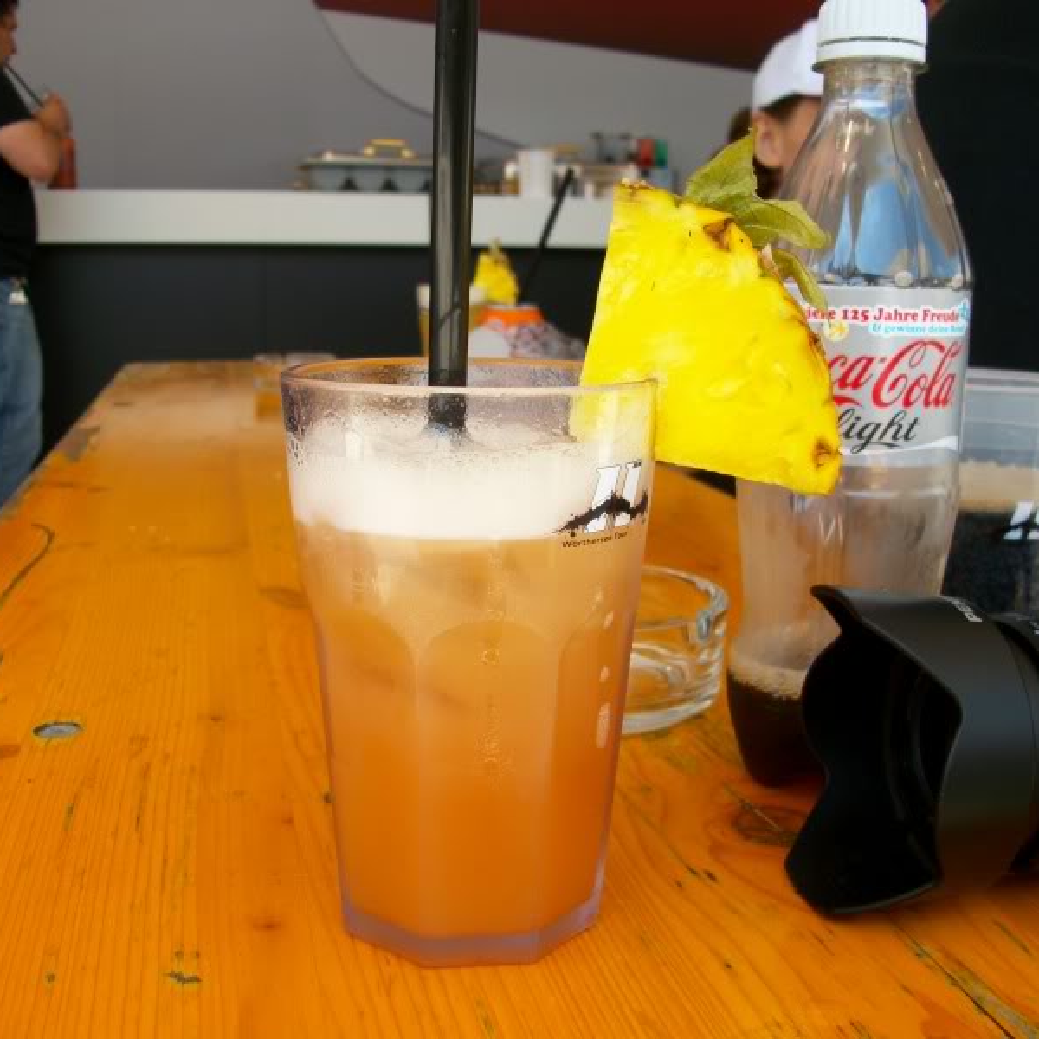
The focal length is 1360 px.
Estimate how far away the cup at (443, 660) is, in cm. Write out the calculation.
Edge pixels: (473, 362), (473, 961)
Physical span: about 14.3 cm
Span in the image = 961 - 362 = 599 px
Distance from the camera = focal length * physical span / span in the image = 1360 * 14.3 / 599 = 32.5 cm
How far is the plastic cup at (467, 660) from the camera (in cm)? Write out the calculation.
Edge pixels: (471, 361), (471, 963)
Physical span: about 14.4 cm
Span in the image = 963 - 361 = 602 px
Distance from the camera = focal length * physical span / span in the image = 1360 * 14.4 / 602 = 32.5 cm
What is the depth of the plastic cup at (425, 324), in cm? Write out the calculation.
Edge pixels: (426, 283), (426, 355)
Physical span: about 8.8 cm
Span in the image = 355 - 283 = 72 px
Distance from the camera = focal length * physical span / span in the image = 1360 * 8.8 / 72 = 166.2 cm
